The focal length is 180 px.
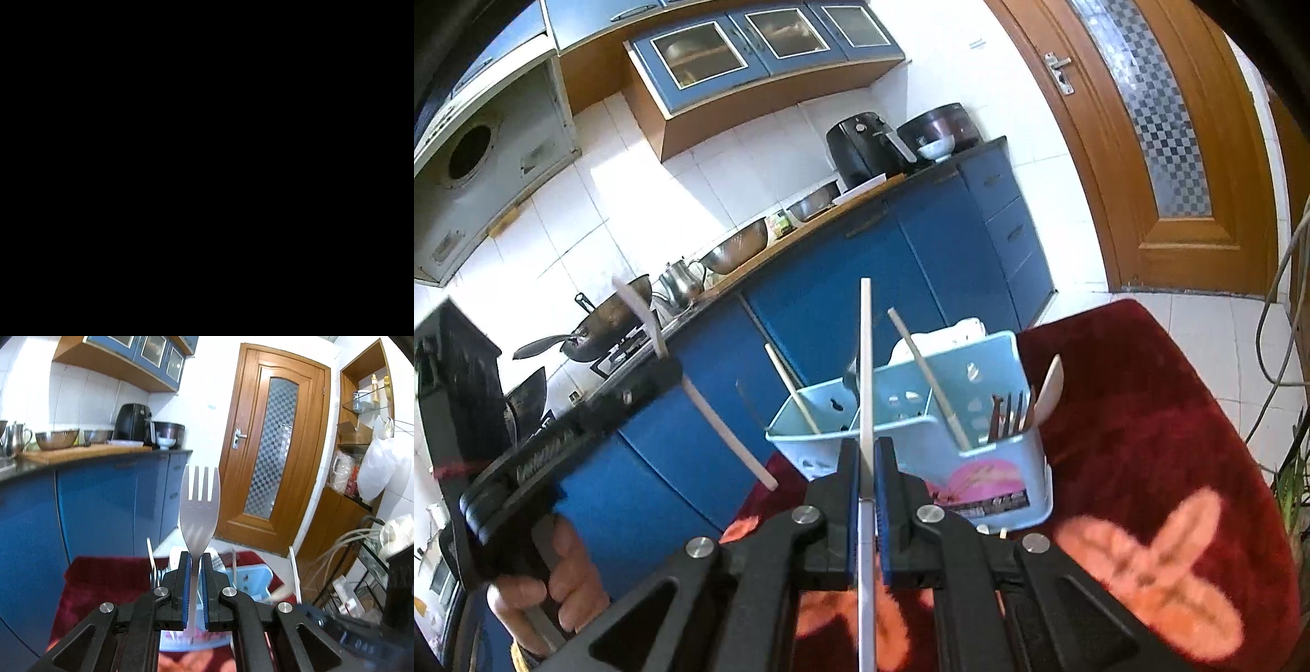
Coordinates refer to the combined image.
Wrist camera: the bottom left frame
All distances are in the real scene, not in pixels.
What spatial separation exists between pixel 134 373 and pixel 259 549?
184.5 centimetres

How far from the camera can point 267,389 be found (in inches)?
49.13

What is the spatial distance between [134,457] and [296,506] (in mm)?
1377

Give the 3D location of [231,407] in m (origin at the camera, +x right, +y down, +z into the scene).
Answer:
(0.217, -0.835, 1.368)

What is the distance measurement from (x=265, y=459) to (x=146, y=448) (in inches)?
40.17

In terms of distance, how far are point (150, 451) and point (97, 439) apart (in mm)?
337

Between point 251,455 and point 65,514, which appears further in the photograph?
point 251,455

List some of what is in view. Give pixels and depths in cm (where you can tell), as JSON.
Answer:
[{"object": "air fryer", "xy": [134, 421], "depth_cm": 97.3}, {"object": "wooden door", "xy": [271, 449], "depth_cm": 141.3}, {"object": "light blue utensil caddy", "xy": [252, 580], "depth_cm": 28.9}, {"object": "silver fork", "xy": [199, 504]}]

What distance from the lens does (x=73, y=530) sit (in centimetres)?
50.3

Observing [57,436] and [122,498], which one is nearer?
[57,436]

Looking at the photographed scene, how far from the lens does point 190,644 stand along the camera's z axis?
224 millimetres

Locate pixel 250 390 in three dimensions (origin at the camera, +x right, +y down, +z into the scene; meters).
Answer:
(0.386, -0.988, 1.286)

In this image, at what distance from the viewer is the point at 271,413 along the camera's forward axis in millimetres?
1318

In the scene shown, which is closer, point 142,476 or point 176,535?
point 142,476

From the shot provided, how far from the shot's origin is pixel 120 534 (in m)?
0.829

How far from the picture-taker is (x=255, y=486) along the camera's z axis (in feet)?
5.030

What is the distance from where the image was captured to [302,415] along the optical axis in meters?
1.246

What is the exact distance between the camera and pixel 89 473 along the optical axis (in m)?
0.531
